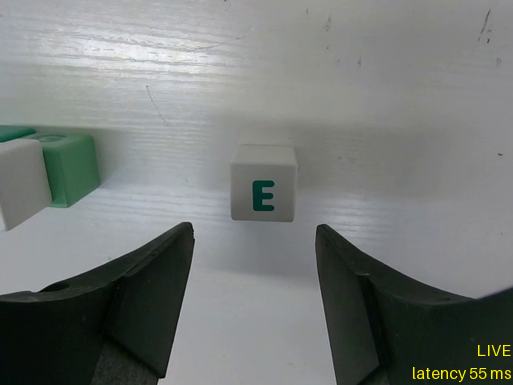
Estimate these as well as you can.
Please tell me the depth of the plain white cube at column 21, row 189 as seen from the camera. ~13.1 centimeters
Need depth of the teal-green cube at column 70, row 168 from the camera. ~15.4 centimeters
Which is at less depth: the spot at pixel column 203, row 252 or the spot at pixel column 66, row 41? the spot at pixel column 66, row 41
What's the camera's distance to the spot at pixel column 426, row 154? ~16.3 centimeters
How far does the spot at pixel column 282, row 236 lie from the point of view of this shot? ~18.6 centimeters
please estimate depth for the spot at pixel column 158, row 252 ~10.5 centimeters
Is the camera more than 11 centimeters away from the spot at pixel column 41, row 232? yes
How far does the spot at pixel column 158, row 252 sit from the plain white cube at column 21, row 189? ~7.2 centimeters
